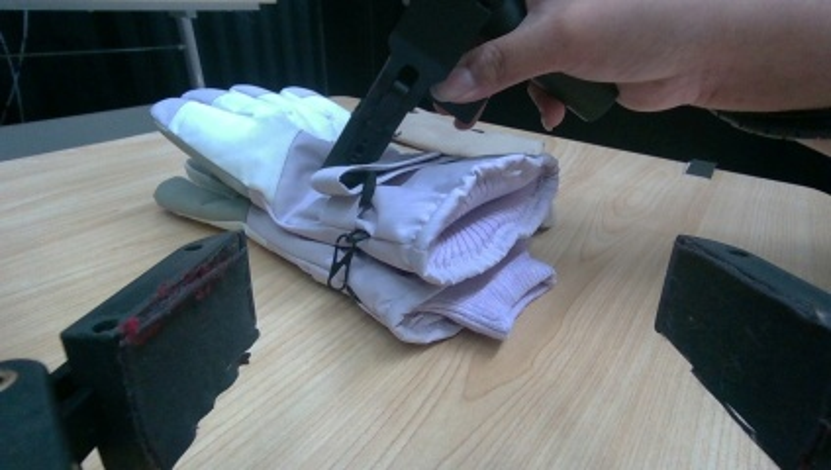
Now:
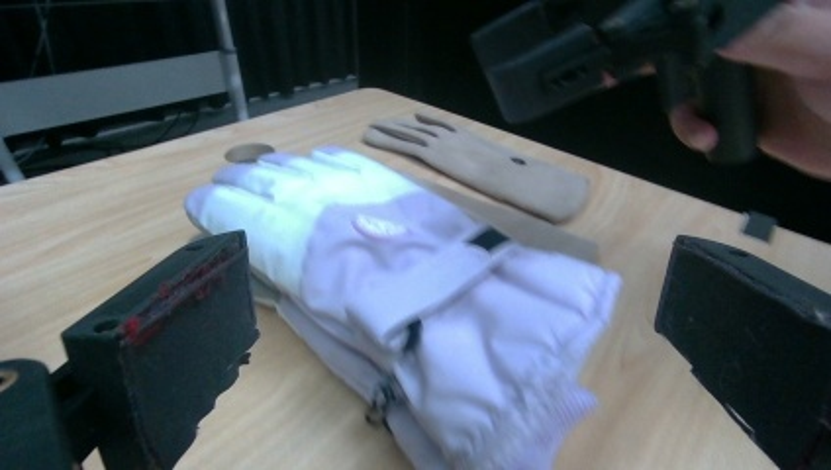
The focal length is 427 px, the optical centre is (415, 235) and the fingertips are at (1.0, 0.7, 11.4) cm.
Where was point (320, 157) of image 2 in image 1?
[292, 98]
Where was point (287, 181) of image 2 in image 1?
[261, 107]
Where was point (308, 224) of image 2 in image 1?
[286, 140]
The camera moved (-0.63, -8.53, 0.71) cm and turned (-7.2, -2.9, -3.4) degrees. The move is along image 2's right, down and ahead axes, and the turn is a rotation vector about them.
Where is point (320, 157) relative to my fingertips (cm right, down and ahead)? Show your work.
In image 1: (292, 98)
Lens distortion: small
With the camera's turn undone = (292, 98) rotated by (7.2, 2.9, 3.4) degrees = (320, 31)
Disparity in y = 31 - 157 = -126 px
Pixels from centre = 31 - 235 = -204 px
Depth = (focal length × move down - pixels from centre × move ahead) / disparity = (427 × (-8.53) - (-204) × 0.71) / (-126) = (-3642.31 - (-144.84)) / (-126) = -3497.47 / (-126) = 27.8 cm
Right of the camera = (x - centre x) × depth / focal length = (320 - 415) × 27.8 / 427 = -6.2 cm
Down from the camera = (y - centre y) × depth / focal length = (157 - 235) × 27.8 / 427 = -5.1 cm
From the fingertips = (right, down, depth) - fingertips = (-6.2, -5.1, 27.8) - (1.0, 0.7, 11.4) = (-7.2, -5.8, 16.4) cm
If I closed now, would that point be between the fingertips? no
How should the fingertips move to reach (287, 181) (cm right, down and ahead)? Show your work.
In image 1: (261, 107)
Lens distortion: small
With the camera's turn undone = (261, 107) rotated by (7.2, 2.9, 3.4) degrees = (288, 40)
Disparity in y = 40 - 181 = -141 px
Pixels from centre = 40 - 235 = -195 px
Depth = (focal length × move down - pixels from centre × move ahead) / disparity = (427 × (-8.53) - (-195) × 0.71) / (-141) = (-3642.31 - (-138.45)) / (-141) = -3503.86 / (-141) = 24.9 cm
Right of the camera = (x - centre x) × depth / focal length = (287 - 415) × 24.9 / 427 = -7.5 cm
Down from the camera = (y - centre y) × depth / focal length = (181 - 235) × 24.9 / 427 = -3.1 cm
From the fingertips = (right, down, depth) - fingertips = (-7.5, -3.1, 24.9) - (1.0, 0.7, 11.4) = (-8.5, -3.8, 13.5) cm
If I closed now, would that point be between the fingertips? no
